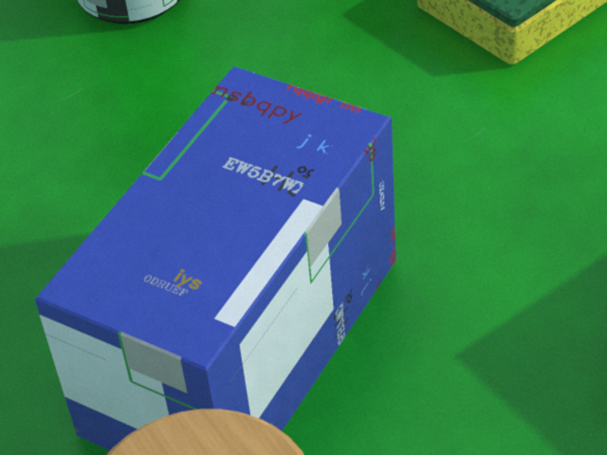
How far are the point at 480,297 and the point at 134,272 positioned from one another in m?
0.150

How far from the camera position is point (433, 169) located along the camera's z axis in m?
0.620

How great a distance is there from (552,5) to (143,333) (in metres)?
0.277

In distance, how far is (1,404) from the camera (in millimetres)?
552

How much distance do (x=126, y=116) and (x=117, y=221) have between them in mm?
160

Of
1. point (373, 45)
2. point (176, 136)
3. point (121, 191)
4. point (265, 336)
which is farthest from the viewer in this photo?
point (373, 45)

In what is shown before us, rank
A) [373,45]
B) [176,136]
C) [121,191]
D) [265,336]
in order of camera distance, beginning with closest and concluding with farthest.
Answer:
[265,336]
[176,136]
[121,191]
[373,45]

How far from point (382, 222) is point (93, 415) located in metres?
0.129

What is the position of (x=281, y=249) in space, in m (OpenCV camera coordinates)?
(-0.007, 0.007, 0.489)

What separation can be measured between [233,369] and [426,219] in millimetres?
152

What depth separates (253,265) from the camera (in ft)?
1.590

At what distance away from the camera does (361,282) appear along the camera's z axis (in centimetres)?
55.8

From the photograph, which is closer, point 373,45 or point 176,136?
point 176,136

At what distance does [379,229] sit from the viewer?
1.827 feet

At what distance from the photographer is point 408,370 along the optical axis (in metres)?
0.550

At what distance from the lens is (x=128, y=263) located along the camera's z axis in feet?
1.604

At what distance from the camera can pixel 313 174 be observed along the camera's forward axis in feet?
1.677

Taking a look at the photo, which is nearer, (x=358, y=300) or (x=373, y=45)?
(x=358, y=300)

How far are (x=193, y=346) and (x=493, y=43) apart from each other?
0.257 metres

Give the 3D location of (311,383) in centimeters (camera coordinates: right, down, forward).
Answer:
(0.3, 5.7, 54.5)

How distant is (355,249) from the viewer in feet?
1.772

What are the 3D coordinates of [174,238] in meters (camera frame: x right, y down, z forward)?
(-0.043, 0.004, 0.495)
